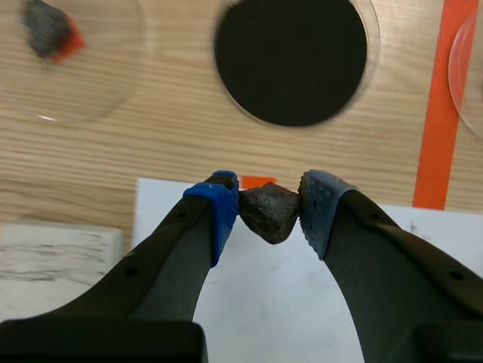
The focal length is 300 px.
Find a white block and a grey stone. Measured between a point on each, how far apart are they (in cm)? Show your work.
White block: pixel (53, 258), depth ≈ 15.2 cm
Grey stone: pixel (47, 29), depth ≈ 13.9 cm
Gap across the image ≈ 11.1 cm
Depth gap = 15.2 - 13.9 = 1.3 cm
Distance = sqrt(gap across the image^2 + depth gap^2) = sqrt(11.1^2 + 1.3^2) = 11.2 cm
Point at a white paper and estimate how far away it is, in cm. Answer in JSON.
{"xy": [249, 302], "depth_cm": 17.2}
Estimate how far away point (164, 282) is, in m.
0.08
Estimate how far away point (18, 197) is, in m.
0.16
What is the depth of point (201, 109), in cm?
16.3
